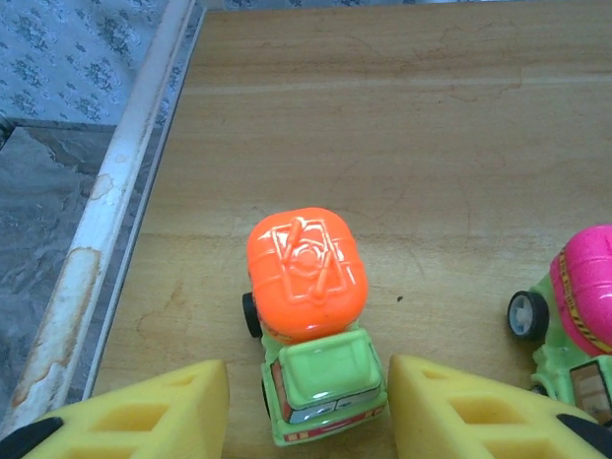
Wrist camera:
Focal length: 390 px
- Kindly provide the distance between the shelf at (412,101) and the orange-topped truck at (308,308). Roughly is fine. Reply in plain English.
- About 106 millimetres apart.
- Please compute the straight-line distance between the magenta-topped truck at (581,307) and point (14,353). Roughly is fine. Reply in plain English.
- About 573 millimetres, straight-line.
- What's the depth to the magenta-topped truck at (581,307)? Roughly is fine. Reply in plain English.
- That's 82 millimetres.
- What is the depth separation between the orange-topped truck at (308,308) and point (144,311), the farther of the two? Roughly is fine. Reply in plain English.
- Estimated 40 millimetres.
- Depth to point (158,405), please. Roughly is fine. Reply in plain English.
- Its depth is about 70 millimetres.
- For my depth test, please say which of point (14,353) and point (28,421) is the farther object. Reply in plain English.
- Probably point (14,353).
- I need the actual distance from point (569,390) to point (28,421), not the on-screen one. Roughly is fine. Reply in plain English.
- Straight line: 119 millimetres.
